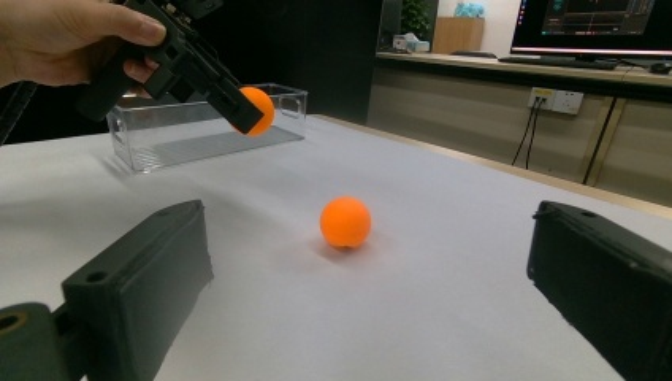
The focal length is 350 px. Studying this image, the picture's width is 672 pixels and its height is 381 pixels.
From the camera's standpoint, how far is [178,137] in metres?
0.401

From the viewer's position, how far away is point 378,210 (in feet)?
1.092

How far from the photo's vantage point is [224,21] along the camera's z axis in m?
0.819

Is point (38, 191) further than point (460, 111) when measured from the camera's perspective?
No

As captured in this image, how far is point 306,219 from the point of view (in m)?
0.311

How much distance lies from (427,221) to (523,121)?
52.68 inches

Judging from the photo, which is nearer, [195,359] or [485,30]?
[195,359]

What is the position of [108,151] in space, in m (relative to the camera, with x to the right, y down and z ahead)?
(-0.303, -0.051, 0.457)

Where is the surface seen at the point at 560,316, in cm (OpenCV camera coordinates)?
(13.8, 7.8, 21.0)

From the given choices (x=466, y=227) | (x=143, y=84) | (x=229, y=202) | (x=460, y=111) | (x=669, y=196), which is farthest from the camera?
(x=460, y=111)

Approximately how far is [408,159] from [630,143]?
3.942ft

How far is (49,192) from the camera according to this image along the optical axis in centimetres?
34.1

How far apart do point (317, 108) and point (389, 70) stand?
83.9 centimetres

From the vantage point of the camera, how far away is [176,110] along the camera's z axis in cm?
38.6

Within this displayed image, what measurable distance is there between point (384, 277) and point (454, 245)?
0.251ft

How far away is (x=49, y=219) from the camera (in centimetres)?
29.6

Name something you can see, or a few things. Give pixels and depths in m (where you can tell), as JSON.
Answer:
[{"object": "clear plastic tray", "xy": [189, 127]}, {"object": "monitor", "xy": [590, 29], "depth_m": 1.409}, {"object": "held orange ball", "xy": [265, 102], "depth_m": 0.277}]

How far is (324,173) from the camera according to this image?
41.3 centimetres
